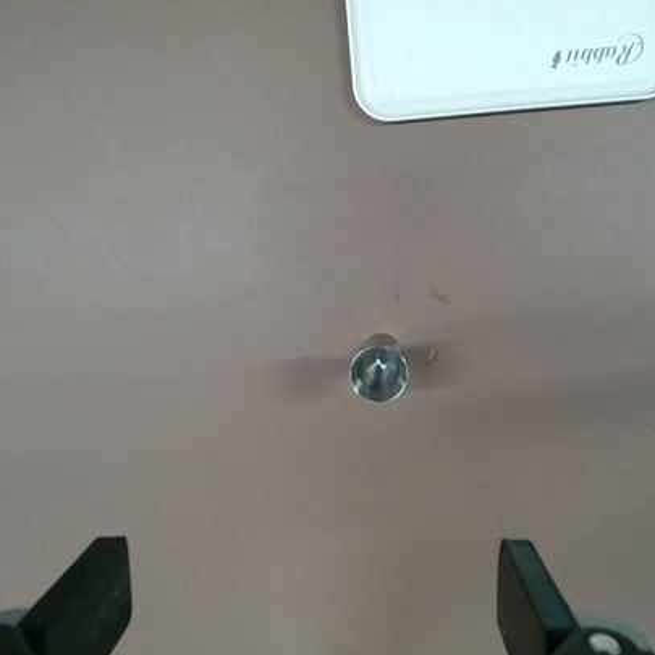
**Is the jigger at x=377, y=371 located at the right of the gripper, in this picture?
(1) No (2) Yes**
2

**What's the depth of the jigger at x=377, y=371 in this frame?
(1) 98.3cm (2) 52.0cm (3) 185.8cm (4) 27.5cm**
2

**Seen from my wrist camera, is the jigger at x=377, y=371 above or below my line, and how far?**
up 0.5cm

